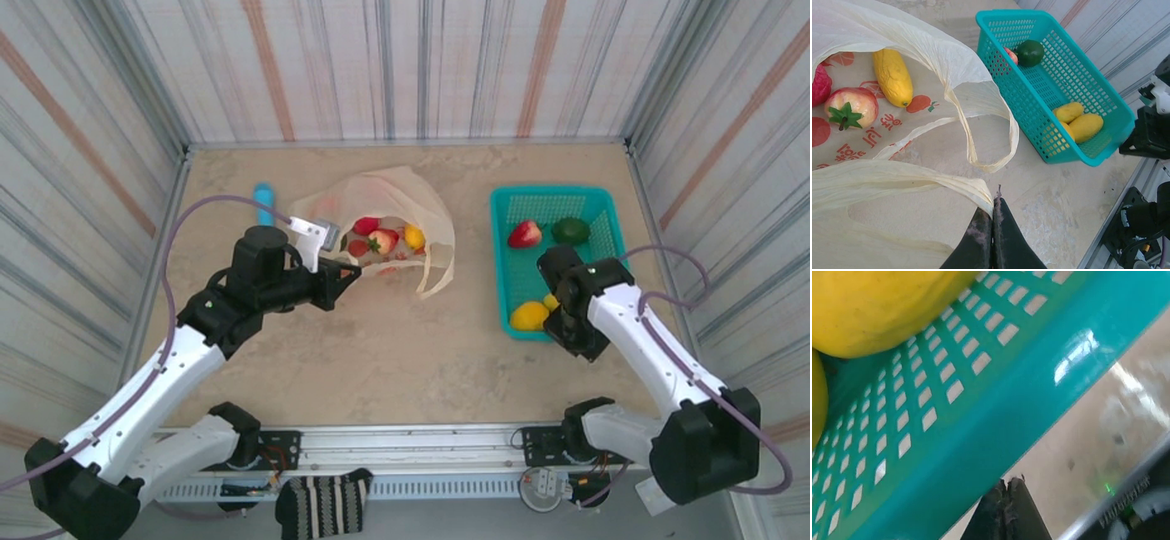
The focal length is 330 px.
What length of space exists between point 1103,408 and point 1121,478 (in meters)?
0.051

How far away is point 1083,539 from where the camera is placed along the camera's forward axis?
217mm

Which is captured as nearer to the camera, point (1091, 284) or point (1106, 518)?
point (1091, 284)

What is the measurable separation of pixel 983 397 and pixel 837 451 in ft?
0.272

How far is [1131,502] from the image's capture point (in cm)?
20.8

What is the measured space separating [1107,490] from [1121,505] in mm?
14

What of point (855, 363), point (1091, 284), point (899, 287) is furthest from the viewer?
point (855, 363)

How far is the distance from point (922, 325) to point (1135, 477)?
0.537 ft

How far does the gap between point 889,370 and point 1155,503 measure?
0.561ft

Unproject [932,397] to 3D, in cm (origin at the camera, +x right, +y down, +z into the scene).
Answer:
(-1.6, -0.2, 9.3)

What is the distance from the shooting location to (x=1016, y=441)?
76 millimetres

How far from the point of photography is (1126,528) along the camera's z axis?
0.201 m

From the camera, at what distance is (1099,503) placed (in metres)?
0.211

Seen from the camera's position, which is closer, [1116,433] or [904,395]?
[904,395]

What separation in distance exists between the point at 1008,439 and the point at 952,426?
0.53 inches

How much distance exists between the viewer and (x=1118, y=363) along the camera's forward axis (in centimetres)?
18.1

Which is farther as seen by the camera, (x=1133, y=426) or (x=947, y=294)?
(x=1133, y=426)

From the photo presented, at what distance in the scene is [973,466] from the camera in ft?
0.255

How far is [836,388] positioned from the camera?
0.160m

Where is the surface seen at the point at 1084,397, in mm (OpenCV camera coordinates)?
(54, -5, 186)

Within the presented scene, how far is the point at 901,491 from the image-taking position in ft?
0.262

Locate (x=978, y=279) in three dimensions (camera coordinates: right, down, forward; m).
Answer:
(-0.004, -0.045, 0.115)

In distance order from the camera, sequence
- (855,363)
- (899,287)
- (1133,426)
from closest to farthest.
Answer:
(899,287) < (855,363) < (1133,426)
